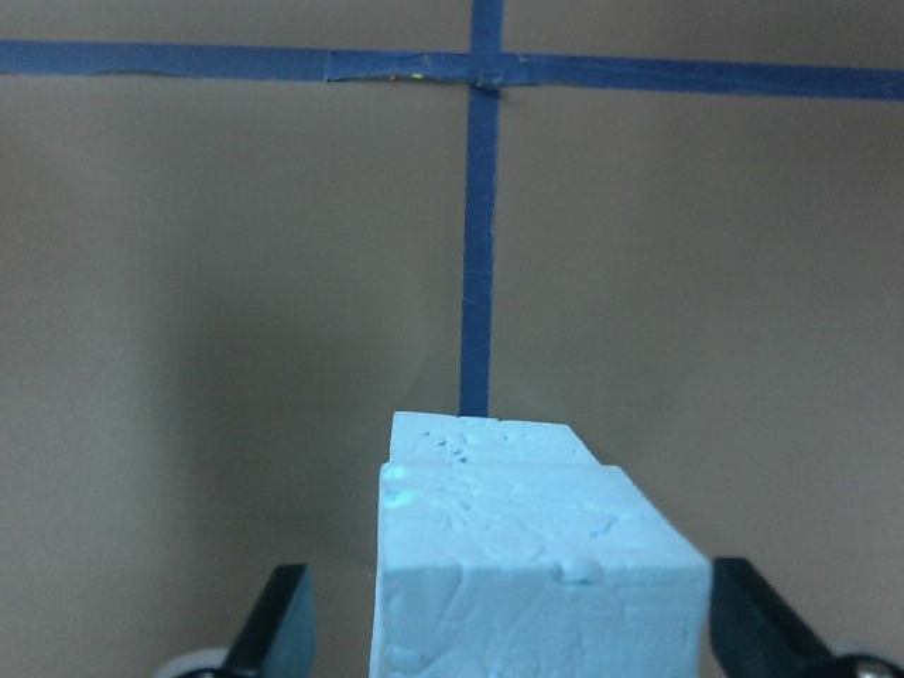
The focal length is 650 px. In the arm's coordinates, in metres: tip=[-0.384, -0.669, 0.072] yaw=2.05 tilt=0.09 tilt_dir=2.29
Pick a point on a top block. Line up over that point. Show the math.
Top block: pixel (536, 564)
Where the gripper would land: (506, 576)
Gap right in the image ≈ 0.002 m
Gap up in the image ≈ 0.016 m
Image right, in the arm's axes = (cos(yaw), sin(yaw)) = (cos(2.05), sin(2.05)) = (-0.461, 0.887)
Image up, in the arm's axes = (-sin(yaw), cos(yaw)) = (-0.887, -0.461)
Move = gap right × image right + gap up × image up = 0.002 × (-0.461, 0.887) + 0.016 × (-0.887, -0.461) = (-0.015, -0.006) m
New position = tip + move = (-0.384, -0.669) + (-0.015, -0.006) = (-0.399, -0.675) m
Length of the move = √((-0.015)² + (-0.006)²) = 0.016 m
Already lined up (within 0.02 m)? 0.016 < 0.02, so yes
